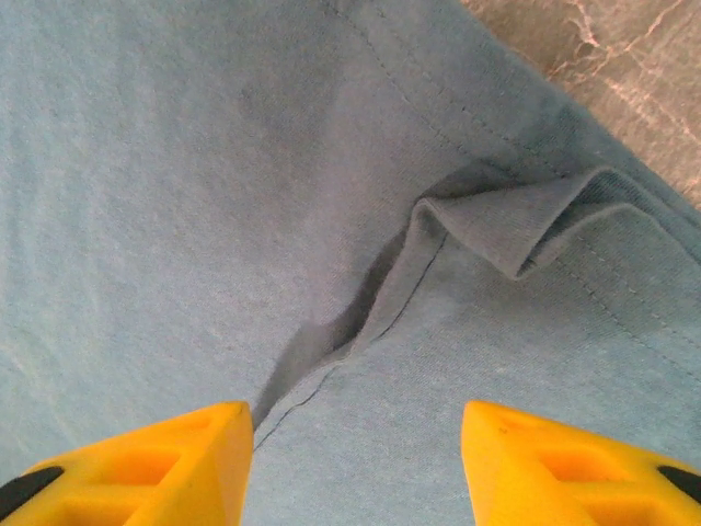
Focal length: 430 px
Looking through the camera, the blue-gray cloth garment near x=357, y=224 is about 11.4 cm away.
